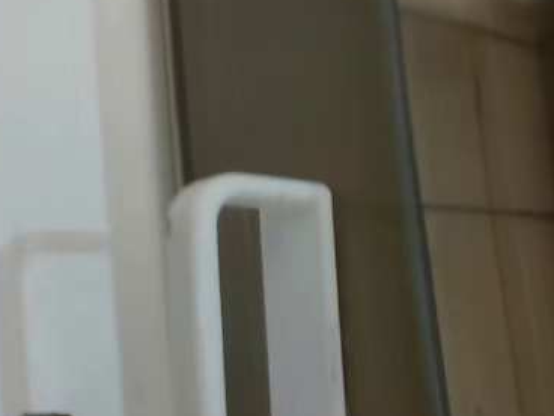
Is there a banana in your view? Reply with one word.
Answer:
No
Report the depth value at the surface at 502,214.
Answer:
roughly 0.346 metres
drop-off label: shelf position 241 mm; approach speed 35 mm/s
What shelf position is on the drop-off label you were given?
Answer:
241 mm
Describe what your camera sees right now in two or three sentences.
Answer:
A white, squared-off loop that looks like a handle sticks out from a glossy white surface on the left. Behind it is a plain grey-brown band with a dark edge, and on the right is a tan surface with dark lines that looks tiled. The image is somewhat blurry.
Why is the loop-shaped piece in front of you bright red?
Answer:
It isn't red; it's white.
